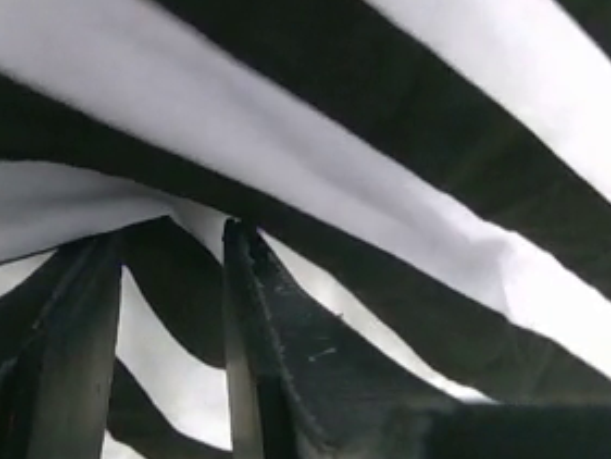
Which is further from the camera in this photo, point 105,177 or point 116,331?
point 116,331

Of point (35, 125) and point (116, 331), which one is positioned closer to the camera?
point (35, 125)

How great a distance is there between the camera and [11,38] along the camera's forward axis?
115mm

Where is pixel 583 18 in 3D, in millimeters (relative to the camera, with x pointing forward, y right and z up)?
(151, 48, 37)

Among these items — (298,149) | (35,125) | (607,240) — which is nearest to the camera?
(35,125)

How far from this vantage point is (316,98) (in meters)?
0.144

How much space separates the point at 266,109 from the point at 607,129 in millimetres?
74

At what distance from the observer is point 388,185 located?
16.4 cm

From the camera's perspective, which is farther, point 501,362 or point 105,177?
point 501,362

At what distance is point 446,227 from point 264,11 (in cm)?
7.0

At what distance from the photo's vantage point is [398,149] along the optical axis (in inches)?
6.24

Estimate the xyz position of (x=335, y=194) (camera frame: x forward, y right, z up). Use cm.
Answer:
(16.1, 0.5, 0.7)

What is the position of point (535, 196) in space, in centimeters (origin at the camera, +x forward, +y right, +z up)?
(18.2, 4.7, 0.7)

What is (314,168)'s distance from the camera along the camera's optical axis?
0.154 m

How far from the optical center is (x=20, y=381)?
9.3cm

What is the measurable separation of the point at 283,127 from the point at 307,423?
8.1 cm

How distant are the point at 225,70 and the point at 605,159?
0.089 m

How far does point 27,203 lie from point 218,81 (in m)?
0.037

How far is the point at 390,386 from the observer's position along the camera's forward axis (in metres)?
0.082

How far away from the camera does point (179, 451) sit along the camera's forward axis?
204 millimetres

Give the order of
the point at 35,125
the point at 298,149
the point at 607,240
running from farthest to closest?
the point at 607,240 → the point at 298,149 → the point at 35,125

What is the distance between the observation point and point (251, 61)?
13.4 centimetres

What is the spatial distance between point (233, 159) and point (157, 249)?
0.078ft
